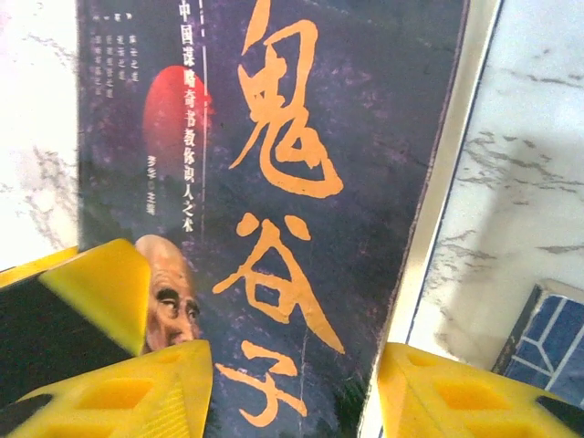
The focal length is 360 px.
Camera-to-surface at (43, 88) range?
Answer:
About 18.0 cm
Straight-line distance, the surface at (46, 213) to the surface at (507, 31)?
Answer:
About 22.2 cm
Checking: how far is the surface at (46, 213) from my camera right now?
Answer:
About 19.7 cm
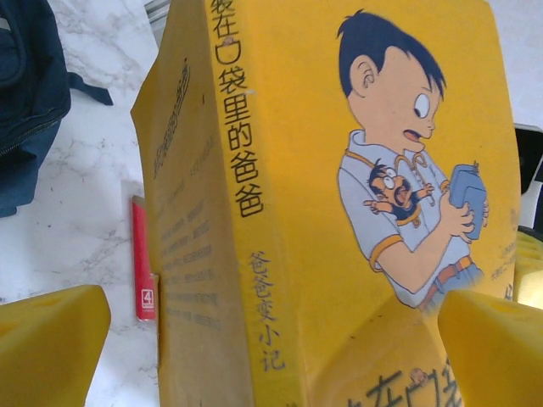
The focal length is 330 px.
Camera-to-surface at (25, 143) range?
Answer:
About 22.1 cm
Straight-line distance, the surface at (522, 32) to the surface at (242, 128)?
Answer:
About 75.7 cm
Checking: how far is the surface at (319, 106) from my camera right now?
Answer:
About 9.4 cm
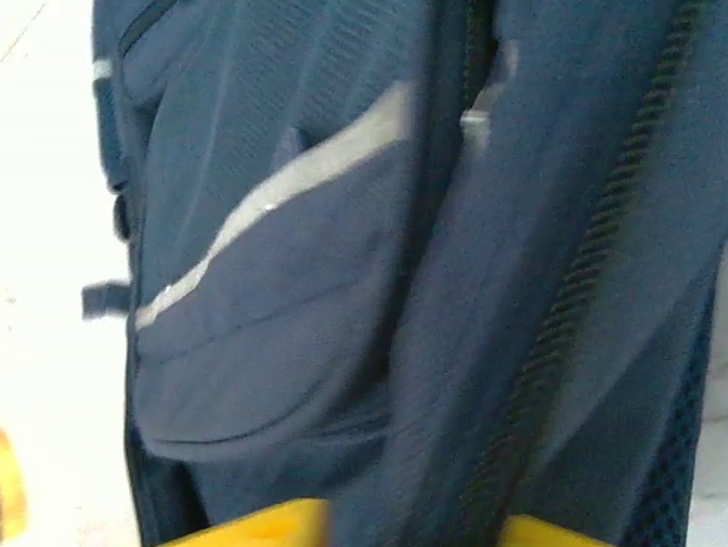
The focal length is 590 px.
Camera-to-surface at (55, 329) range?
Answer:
About 49.1 cm
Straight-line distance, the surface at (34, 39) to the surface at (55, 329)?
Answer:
About 25.9 cm
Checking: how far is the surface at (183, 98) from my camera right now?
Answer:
About 26.4 cm
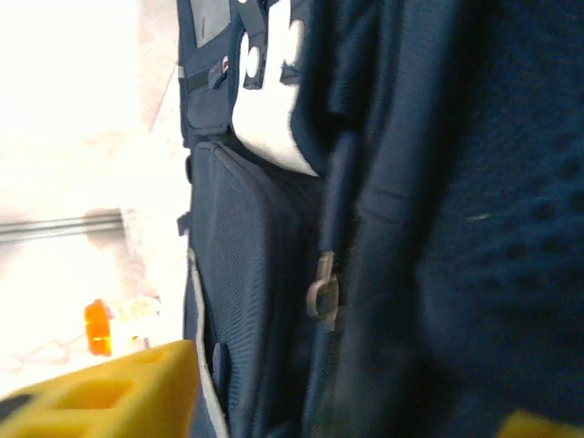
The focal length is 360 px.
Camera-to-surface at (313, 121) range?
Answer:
About 10.4 cm
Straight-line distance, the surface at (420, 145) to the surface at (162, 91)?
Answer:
About 49.4 cm
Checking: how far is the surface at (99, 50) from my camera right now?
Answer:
About 39.3 cm
